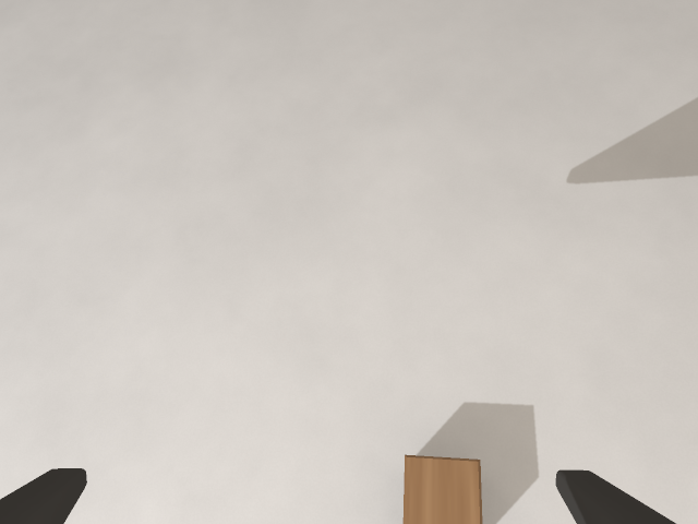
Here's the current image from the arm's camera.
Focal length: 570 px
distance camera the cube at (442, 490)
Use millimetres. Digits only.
220
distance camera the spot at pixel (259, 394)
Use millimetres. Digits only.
277
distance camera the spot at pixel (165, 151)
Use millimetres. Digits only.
357
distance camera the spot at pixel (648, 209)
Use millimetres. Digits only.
298
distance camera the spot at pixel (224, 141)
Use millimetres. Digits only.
354
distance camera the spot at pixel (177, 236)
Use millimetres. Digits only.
326
